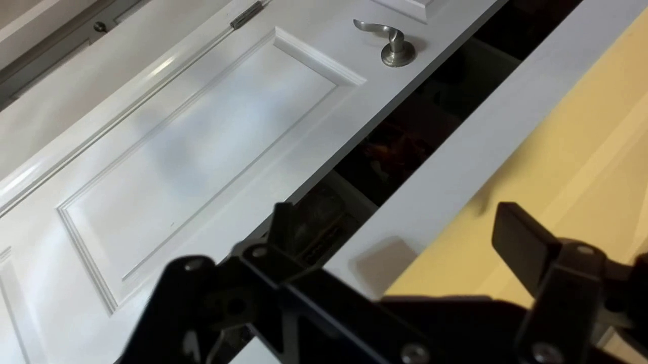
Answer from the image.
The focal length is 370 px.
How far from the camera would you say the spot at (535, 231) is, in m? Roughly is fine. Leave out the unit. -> 0.13
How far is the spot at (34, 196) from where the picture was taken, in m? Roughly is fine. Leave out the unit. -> 0.79
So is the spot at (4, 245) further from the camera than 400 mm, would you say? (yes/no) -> yes
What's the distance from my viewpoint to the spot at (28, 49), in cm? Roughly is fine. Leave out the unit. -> 218
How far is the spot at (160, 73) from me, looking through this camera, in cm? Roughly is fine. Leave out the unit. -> 89
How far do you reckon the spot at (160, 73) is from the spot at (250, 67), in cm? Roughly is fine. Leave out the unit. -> 23
